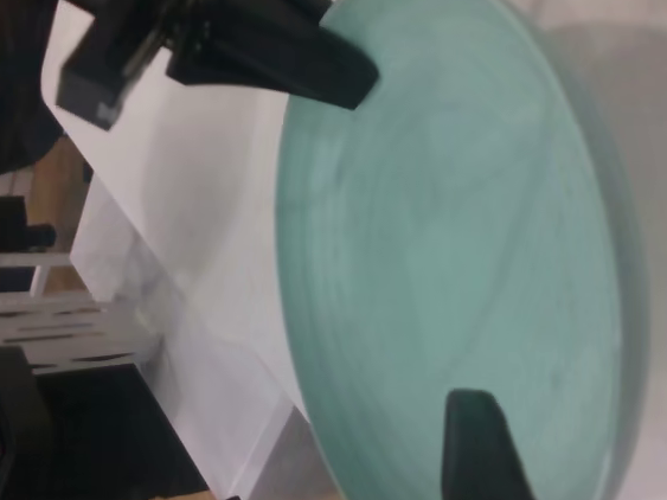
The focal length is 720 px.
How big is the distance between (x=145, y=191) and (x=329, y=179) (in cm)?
30.6

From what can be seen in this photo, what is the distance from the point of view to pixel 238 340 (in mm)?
485

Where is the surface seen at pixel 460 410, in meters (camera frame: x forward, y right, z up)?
(0.115, 0.020, -0.026)

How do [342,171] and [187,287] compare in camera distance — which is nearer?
[342,171]

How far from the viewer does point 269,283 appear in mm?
462

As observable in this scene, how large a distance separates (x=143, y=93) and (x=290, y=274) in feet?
1.044

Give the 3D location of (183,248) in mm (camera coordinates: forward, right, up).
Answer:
(537, -113, 1)

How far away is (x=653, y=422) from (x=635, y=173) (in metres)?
0.099

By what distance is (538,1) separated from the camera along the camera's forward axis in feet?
1.065

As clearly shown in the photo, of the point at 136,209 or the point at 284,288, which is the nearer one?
the point at 284,288

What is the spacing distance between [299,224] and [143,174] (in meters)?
0.297

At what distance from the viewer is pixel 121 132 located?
60.8 centimetres

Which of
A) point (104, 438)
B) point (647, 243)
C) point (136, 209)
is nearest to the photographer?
point (647, 243)

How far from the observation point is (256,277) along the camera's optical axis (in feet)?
1.548

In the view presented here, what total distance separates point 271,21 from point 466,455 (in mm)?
197

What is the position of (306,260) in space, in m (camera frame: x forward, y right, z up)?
(0.324, -0.012, -0.005)

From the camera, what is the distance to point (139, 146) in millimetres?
586

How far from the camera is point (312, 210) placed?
12.54 inches

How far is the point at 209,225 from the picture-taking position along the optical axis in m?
0.513

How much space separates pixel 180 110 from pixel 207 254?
0.373 feet

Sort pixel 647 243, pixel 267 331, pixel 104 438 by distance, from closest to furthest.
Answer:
pixel 647 243
pixel 267 331
pixel 104 438

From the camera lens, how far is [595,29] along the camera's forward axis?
30.5 cm

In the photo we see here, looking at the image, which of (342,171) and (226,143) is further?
(226,143)
